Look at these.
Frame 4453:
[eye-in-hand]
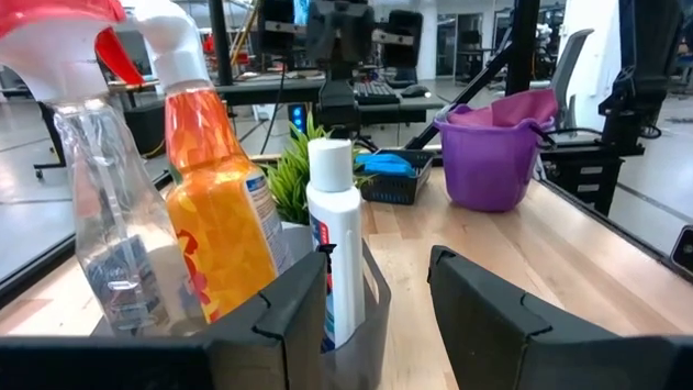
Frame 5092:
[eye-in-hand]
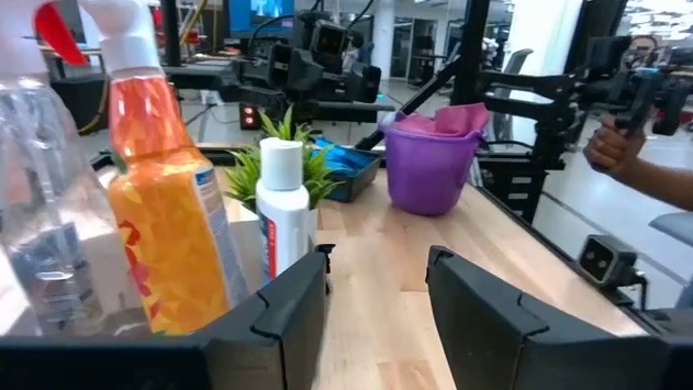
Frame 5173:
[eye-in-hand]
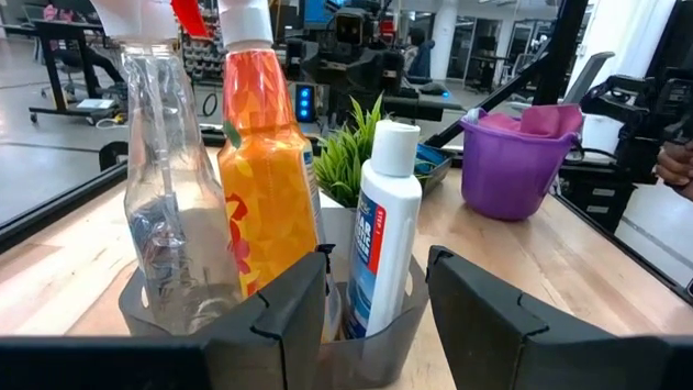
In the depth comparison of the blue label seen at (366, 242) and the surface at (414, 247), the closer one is the blue label seen at (366, 242).
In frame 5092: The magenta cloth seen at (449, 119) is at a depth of 0.56 m.
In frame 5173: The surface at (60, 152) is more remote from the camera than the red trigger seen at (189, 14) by 2.82 m.
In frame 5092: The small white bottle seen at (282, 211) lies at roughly 0.21 m from the camera.
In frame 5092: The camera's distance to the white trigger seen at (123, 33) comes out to 0.23 m.
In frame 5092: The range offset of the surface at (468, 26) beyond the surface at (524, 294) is 0.61 m.
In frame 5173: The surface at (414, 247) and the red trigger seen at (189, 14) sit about 0.33 m from each other.
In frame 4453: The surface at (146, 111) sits 3.96 m from the camera.
